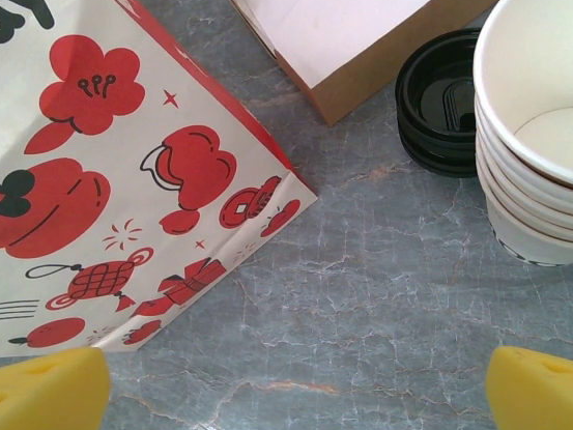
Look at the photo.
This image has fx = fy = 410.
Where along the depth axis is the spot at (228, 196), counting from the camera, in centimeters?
25.9
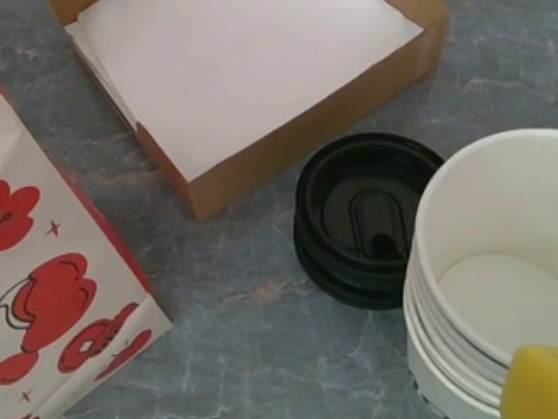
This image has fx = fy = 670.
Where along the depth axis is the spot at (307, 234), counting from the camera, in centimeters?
37.0
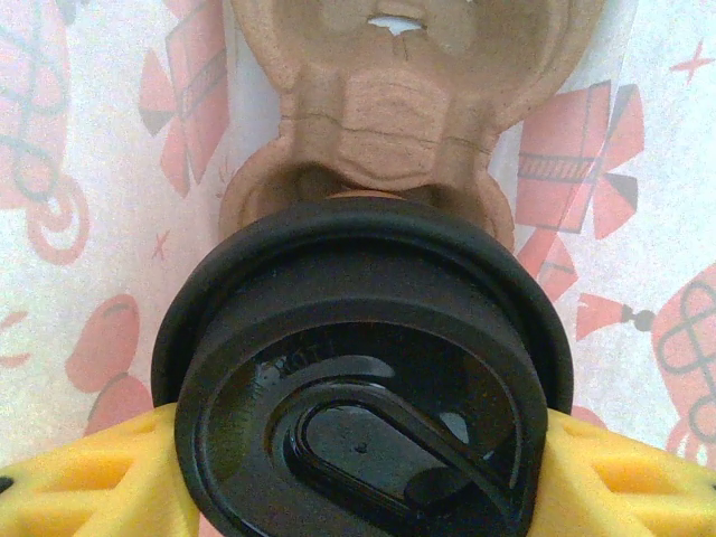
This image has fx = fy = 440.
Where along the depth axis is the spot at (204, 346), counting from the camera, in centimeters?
7.5
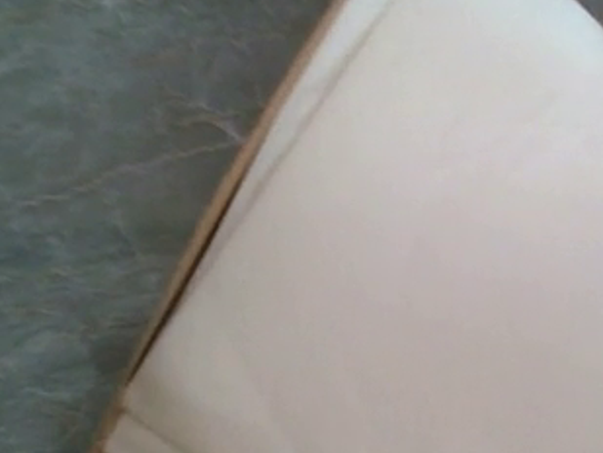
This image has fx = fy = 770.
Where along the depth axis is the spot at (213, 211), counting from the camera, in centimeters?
23.4
